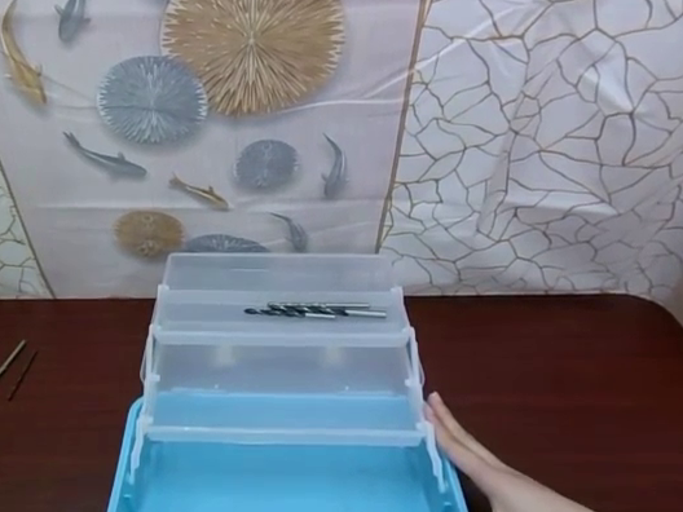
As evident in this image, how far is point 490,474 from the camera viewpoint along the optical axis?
0.515 meters

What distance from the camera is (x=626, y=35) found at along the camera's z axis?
0.543 metres

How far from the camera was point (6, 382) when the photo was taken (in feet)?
2.109

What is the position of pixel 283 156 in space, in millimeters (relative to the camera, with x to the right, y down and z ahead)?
(-56, -106, 596)

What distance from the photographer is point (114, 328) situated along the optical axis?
752mm

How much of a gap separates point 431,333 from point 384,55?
37.3 cm

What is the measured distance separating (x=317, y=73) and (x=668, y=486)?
531 mm

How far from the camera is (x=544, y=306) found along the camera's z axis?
2.652 feet

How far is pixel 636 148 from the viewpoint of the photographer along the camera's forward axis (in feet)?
1.955

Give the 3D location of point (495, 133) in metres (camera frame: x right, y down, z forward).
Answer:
(0.138, -0.125, 0.591)

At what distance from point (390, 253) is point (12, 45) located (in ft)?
1.497

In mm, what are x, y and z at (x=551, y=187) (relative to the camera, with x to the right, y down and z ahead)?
(203, -78, 660)

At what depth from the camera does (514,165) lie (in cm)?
64.4

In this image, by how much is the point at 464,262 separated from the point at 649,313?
0.240 m

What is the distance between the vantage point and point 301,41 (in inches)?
19.94

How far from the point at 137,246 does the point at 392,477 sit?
0.359 metres

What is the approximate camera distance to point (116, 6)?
0.457 meters
